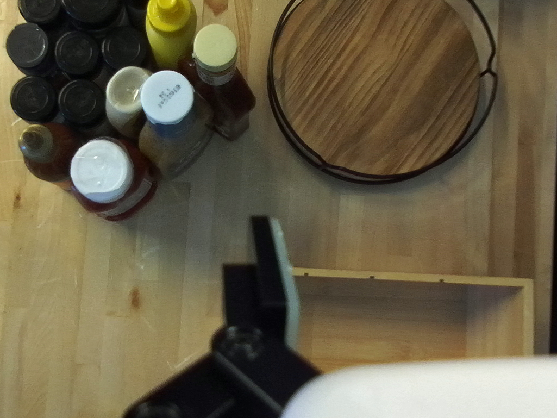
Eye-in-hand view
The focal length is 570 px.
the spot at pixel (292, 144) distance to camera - 638 mm
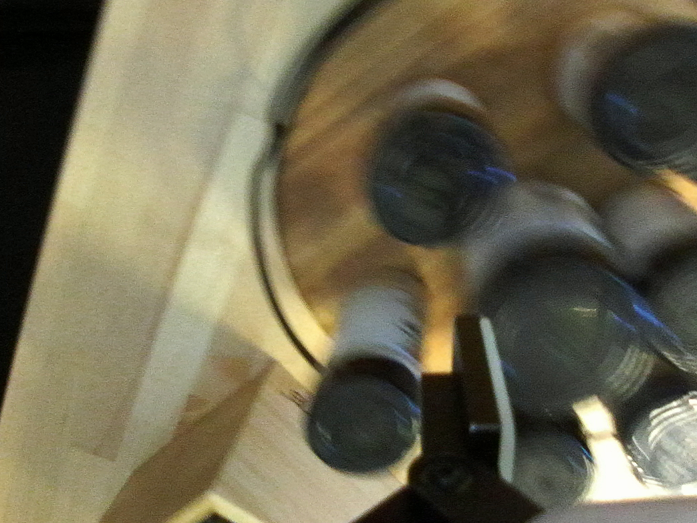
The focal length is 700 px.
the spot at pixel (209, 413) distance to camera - 411 mm
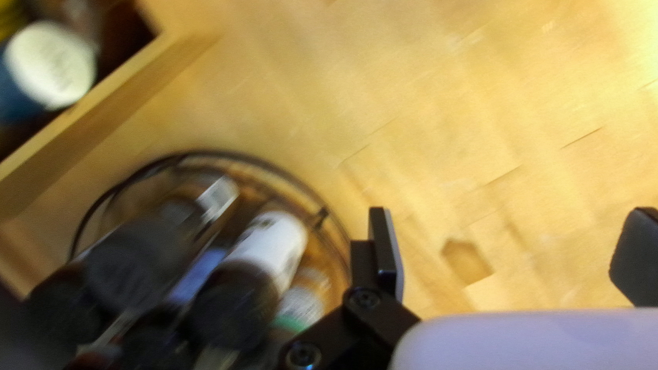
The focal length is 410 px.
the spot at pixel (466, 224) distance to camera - 321 mm
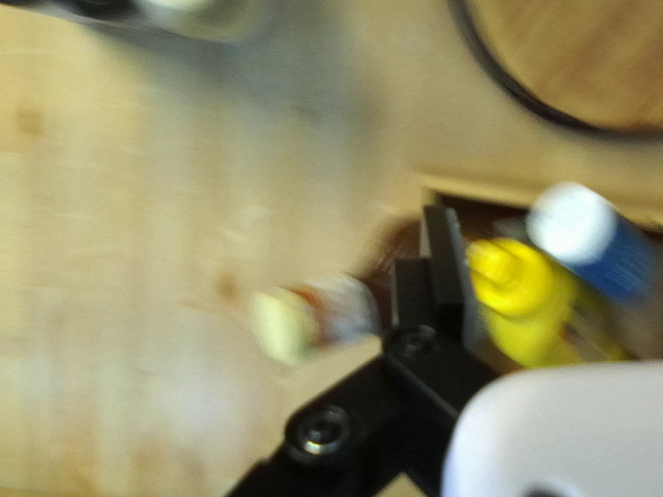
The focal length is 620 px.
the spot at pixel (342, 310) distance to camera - 310 mm
